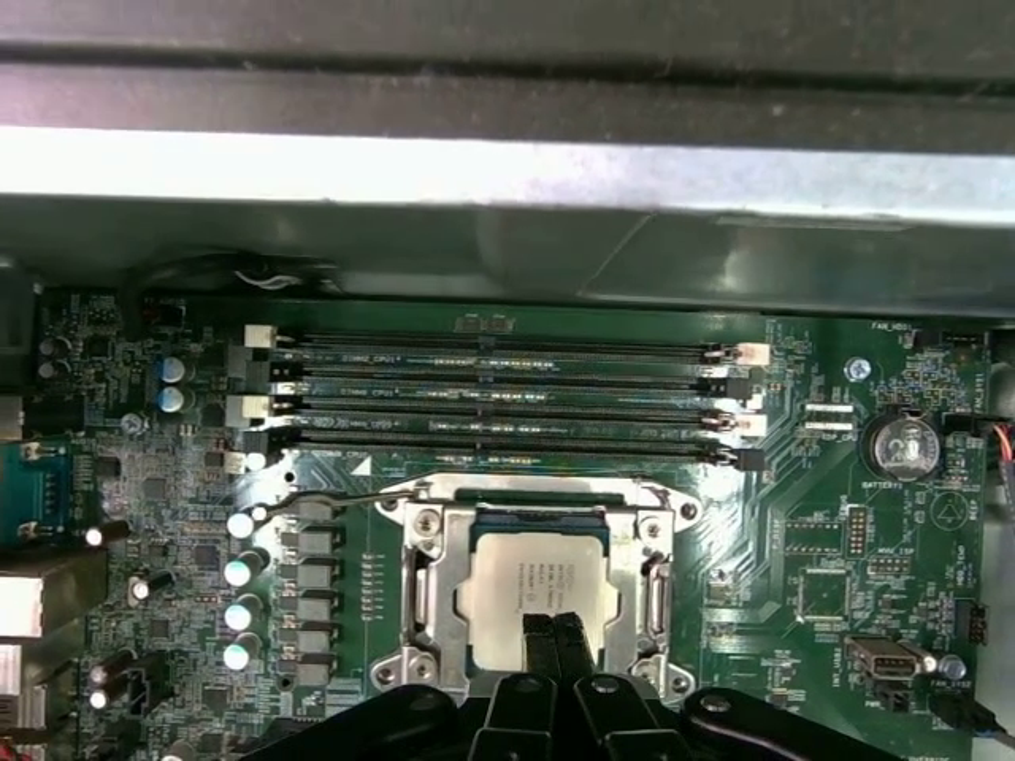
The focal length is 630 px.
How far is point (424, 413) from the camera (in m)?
0.20
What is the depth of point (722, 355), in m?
0.19
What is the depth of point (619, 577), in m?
0.19
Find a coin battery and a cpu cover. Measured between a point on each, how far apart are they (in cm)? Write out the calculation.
Coin battery: pixel (904, 444), depth ≈ 19.3 cm
Cpu cover: pixel (427, 593), depth ≈ 19.2 cm
Gap in the image plane ≈ 15.4 cm
Depth gap = 19.3 − 19.2 = 0.1 cm
Straight-line distance = √(gap in the image plane² + depth gap²) = √(15.4² + 0.1²) = 15.4 cm
